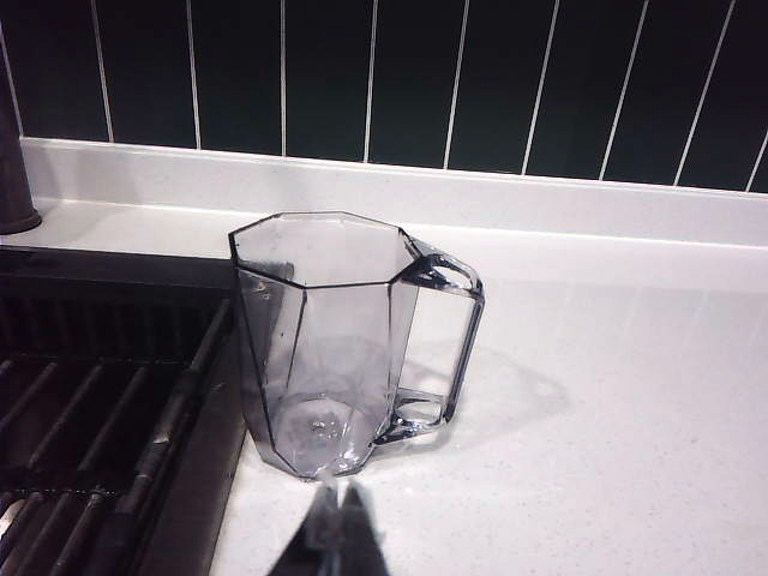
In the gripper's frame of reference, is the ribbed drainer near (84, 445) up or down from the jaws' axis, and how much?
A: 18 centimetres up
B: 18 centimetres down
B

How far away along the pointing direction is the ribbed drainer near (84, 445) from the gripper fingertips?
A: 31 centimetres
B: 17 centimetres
B

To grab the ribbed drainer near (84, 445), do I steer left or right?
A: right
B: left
B

